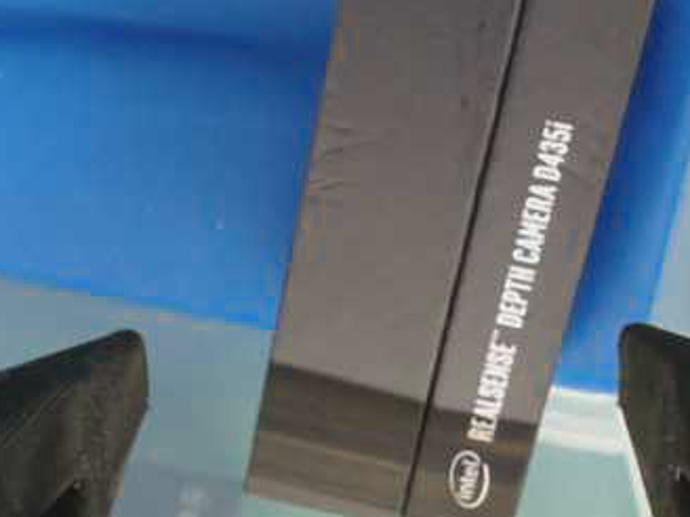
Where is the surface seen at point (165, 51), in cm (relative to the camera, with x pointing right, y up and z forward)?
(-4.3, 5.0, 33.2)

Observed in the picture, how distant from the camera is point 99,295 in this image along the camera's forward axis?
0.352 m

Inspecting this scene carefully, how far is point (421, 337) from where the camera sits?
245 millimetres

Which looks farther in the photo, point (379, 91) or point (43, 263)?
point (43, 263)

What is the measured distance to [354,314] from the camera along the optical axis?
24.6cm

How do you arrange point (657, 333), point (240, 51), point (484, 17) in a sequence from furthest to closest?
point (240, 51)
point (484, 17)
point (657, 333)

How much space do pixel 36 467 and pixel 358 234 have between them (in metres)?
0.120

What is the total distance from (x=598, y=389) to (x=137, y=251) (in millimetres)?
121

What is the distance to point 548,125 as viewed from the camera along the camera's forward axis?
0.232 metres

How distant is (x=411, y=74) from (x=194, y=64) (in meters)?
0.111

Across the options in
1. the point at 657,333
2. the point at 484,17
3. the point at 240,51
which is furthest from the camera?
the point at 240,51

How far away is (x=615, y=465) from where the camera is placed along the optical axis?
346 mm

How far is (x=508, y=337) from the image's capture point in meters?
0.243

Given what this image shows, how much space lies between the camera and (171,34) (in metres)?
0.331

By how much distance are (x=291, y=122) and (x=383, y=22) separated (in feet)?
0.335

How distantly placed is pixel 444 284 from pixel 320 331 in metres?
0.024

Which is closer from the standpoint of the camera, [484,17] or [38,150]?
[484,17]

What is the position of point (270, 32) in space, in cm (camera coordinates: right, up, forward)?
(-1.8, 5.4, 32.8)

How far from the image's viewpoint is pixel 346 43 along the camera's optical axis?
0.234 meters

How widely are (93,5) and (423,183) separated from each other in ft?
0.423

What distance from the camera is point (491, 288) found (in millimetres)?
241

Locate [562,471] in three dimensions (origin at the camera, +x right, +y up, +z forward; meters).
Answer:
(0.054, -0.053, 0.334)
